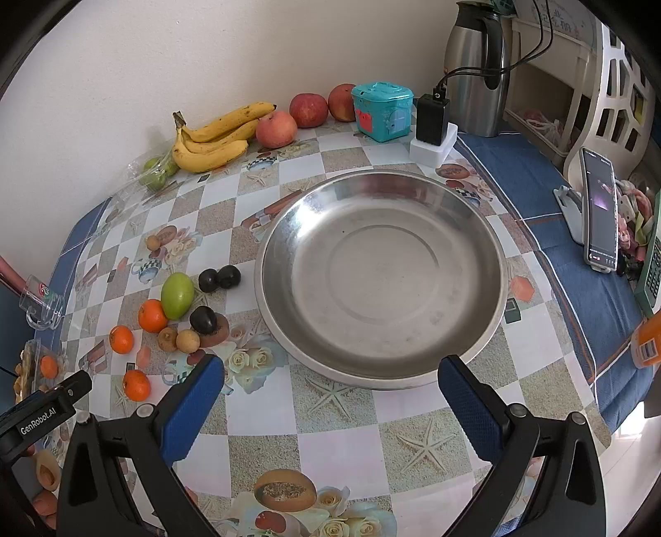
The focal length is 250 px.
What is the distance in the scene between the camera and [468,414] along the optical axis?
7.4 cm

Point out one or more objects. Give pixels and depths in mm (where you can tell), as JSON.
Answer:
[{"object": "bowl", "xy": [487, 231], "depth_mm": 209}, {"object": "table", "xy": [343, 450], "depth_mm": 169}, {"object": "kettle", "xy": [475, 70]}, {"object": "phone", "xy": [599, 211]}]

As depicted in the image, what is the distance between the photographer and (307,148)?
1.222ft

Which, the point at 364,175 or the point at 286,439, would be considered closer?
the point at 286,439

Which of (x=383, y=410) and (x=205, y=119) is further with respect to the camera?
(x=205, y=119)

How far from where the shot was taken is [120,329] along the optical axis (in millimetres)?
229

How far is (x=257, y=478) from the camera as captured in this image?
16.1 centimetres

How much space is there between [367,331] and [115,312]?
361 mm

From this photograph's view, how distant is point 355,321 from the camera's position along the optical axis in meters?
0.223

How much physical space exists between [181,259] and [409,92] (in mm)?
412

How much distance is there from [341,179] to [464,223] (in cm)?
14.5

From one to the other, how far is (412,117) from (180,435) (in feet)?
1.731

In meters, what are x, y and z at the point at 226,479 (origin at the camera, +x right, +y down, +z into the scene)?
(-0.092, 0.174, 0.162)

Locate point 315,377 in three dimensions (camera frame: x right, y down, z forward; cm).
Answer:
(-1.2, 7.9, 20.4)

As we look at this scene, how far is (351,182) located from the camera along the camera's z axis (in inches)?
10.79

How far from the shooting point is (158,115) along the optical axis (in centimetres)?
37.8

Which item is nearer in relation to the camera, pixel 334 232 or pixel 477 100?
pixel 334 232

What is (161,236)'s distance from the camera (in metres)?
0.335
